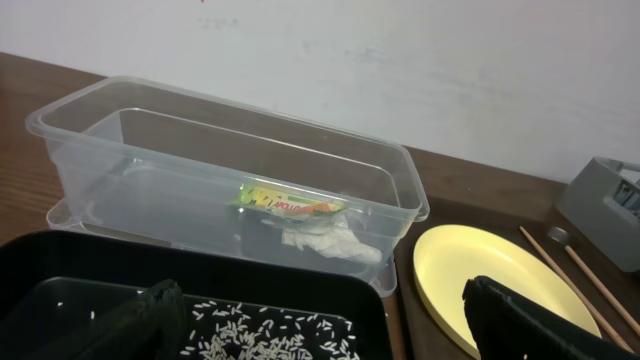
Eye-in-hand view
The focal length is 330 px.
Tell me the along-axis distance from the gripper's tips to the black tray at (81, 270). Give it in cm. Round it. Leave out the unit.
12
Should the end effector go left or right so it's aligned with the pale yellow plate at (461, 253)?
right
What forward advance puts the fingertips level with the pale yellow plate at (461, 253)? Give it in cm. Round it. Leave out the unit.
24
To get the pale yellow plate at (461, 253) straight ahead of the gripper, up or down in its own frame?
down
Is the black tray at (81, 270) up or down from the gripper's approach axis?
down
